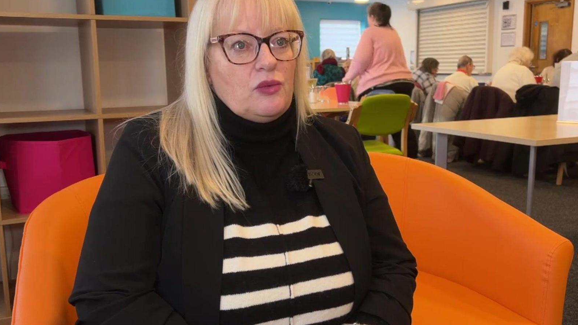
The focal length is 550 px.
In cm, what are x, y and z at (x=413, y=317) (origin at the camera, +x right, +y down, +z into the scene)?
(31, 39, 136)

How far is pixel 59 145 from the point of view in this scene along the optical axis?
197 centimetres

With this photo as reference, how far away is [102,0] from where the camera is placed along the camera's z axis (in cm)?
200

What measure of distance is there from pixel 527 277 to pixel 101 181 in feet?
3.48

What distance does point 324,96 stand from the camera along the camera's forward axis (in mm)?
4056

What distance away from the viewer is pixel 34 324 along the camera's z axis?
37.8 inches

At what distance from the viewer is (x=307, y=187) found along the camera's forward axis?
1077 millimetres

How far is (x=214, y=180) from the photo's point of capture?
39.8 inches

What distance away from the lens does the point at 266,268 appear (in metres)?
0.98

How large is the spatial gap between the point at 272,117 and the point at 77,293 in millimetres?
470

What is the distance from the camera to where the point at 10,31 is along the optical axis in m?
2.12

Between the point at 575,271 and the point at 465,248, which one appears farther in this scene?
the point at 575,271

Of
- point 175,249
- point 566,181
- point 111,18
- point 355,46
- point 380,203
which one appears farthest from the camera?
point 355,46

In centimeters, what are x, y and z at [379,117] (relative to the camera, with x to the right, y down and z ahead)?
(57, -29, 346)

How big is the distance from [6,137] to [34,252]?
3.79 feet

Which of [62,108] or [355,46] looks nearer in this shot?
[62,108]

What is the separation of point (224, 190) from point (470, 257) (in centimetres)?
82

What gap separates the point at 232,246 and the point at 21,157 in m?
1.29

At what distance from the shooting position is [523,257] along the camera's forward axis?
1.33 meters

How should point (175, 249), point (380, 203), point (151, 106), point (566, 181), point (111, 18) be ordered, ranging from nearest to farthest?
point (175, 249), point (380, 203), point (111, 18), point (151, 106), point (566, 181)

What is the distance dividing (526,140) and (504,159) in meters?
3.14

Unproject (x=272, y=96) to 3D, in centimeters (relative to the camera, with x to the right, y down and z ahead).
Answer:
(-3, -13, 106)

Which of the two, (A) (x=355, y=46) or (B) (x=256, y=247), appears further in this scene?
(A) (x=355, y=46)
